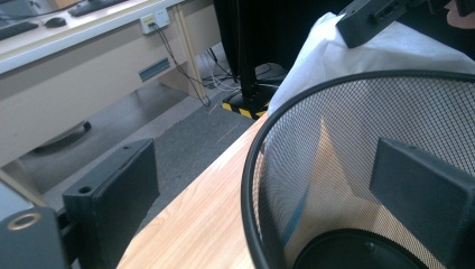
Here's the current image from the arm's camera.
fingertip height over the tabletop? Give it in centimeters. I'd estimate 29.7 centimetres.
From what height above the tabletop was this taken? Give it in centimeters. It's 37.4 centimetres up.
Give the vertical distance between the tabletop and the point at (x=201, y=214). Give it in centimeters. It's 0.0 centimetres up.
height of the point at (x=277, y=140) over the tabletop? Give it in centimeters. Its height is 25.1 centimetres.
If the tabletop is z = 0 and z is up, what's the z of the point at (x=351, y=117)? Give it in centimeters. It's 24.3 centimetres up.
